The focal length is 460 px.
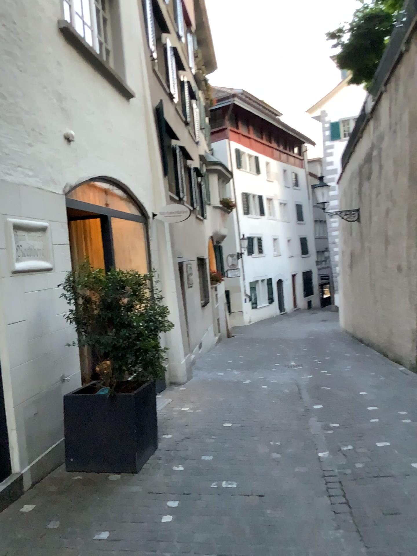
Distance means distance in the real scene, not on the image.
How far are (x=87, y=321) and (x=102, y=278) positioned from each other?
0.39 meters

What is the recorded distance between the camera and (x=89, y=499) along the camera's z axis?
10.3 feet

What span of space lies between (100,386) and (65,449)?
0.57 metres

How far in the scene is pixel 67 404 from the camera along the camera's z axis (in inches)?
147

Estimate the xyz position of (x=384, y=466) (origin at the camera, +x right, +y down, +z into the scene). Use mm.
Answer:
(1295, 1428, 3375)

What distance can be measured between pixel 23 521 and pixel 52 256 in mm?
2016

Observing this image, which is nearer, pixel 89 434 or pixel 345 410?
pixel 89 434

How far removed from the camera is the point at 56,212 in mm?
4070

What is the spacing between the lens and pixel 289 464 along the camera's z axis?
3578 mm

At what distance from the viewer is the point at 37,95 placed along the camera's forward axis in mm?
3840

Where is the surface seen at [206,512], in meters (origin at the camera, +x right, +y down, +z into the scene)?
(-0.01, 1.50, 2.87)

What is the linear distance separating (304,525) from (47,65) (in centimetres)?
412

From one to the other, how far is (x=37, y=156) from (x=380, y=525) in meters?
3.56

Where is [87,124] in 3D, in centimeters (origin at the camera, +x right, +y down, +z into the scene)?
(-128, -157, 488)

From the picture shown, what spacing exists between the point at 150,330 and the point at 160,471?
111 centimetres

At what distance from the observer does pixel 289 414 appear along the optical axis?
16.1 feet

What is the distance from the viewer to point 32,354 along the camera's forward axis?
11.7ft

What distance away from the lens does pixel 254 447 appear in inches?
158

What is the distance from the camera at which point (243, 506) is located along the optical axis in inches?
116
